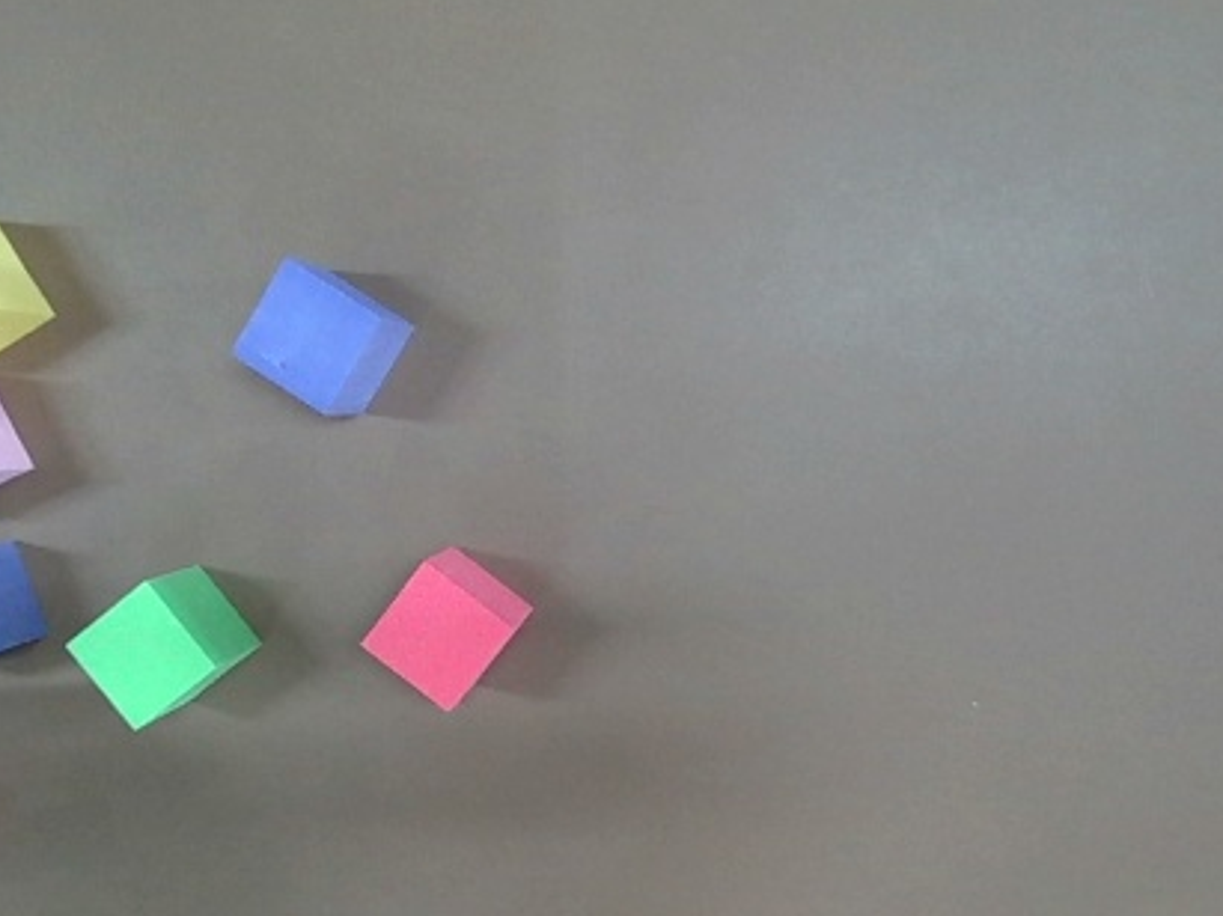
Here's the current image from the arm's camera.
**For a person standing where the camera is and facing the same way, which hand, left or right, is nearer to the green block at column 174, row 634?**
Left

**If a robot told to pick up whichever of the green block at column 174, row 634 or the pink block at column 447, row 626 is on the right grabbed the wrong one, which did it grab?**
The green block

